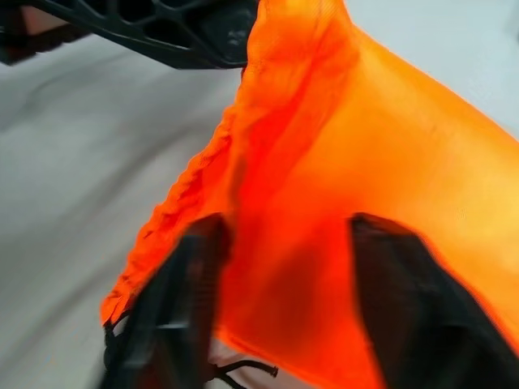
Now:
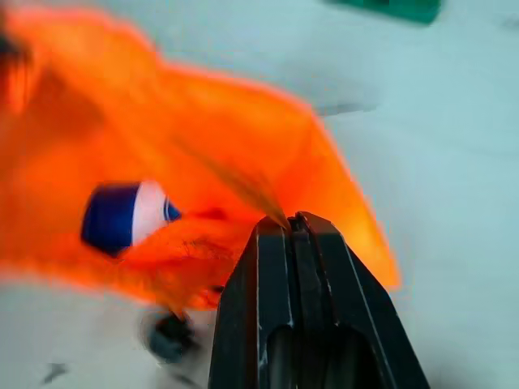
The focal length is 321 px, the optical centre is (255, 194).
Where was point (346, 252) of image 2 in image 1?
on the gripper
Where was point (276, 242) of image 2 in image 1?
on the gripper
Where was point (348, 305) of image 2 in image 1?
on the gripper
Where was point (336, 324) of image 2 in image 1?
on the gripper
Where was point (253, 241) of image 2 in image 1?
on the gripper
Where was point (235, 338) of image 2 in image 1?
on the gripper
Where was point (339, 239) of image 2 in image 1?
on the gripper
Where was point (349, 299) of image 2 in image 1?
on the gripper
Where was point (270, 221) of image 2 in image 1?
on the gripper
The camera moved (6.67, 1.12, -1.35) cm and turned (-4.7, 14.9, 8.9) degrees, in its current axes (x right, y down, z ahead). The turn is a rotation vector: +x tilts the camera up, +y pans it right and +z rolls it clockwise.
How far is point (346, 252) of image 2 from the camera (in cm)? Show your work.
In image 1: it moves with the camera, so can't triangulate
Estimated depth ≈ 7.0 cm
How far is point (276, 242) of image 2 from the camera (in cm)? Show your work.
In image 1: it moves with the camera, so can't triangulate
Estimated depth ≈ 7.2 cm
